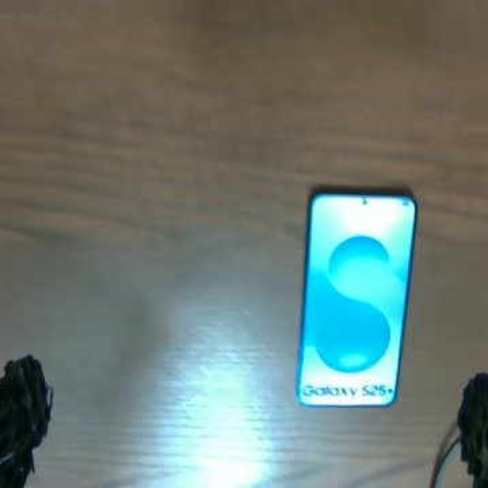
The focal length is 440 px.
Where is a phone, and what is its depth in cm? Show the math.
Position in the image: (361, 218)
Edges: (349, 406), (364, 189)
Apparent size = sqrt((364 - 349)^2 + (406 - 189)^2) = 218 px
Physical size: about 16.0 cm
Distance = focal length * physical size / apparent size = 440 * 16.0 / 218 = 32.3 cm
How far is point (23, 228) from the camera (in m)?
0.29
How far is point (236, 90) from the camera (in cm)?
28.6
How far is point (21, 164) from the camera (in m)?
0.28
